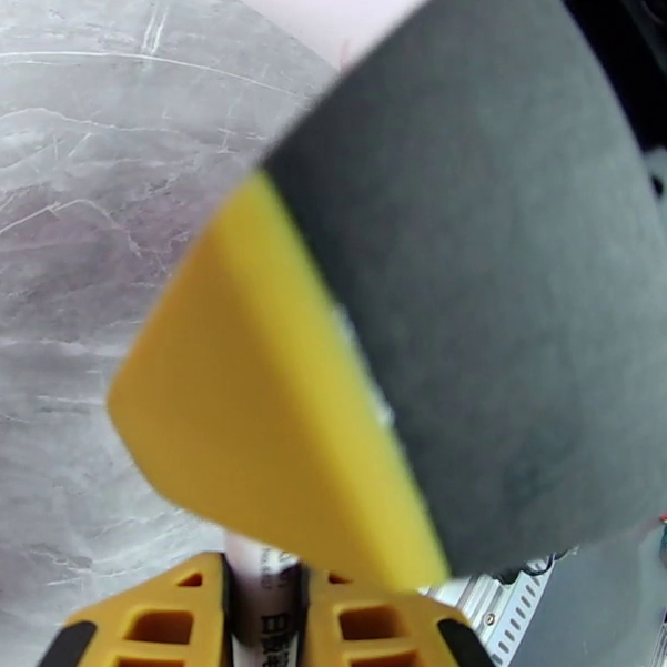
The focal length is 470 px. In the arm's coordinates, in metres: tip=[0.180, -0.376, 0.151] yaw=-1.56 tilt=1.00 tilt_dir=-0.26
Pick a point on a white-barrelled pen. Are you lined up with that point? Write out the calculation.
White-barrelled pen: pixel (262, 598)
Going straight down, the gripper lands at: (281, 570)
Offset right in the image ≈ -0.007 m
Offset up in the image ≈ -0.005 m
Image right, in the arm's axes = (cos(yaw), sin(yaw)) = (cos(-1.56), sin(-1.56)) = (0.011, -1.000)
Image up, in the arm's axes = (-sin(yaw), cos(yaw)) = (1.000, 0.011)
Move = offset right × image right + offset up × image up = -0.007 × (0.011, -1.000) + (-0.005) × (1.000, 0.011) = (-0.005, 0.007) m
Goal = tip + move = (0.180, -0.376) + (-0.005, 0.007) = (0.175, -0.369) m
Length of the move = √((-0.005)² + 0.007²) = 0.009 m
Lined up (within 0.02 m)? 0.009 < 0.02, so yes
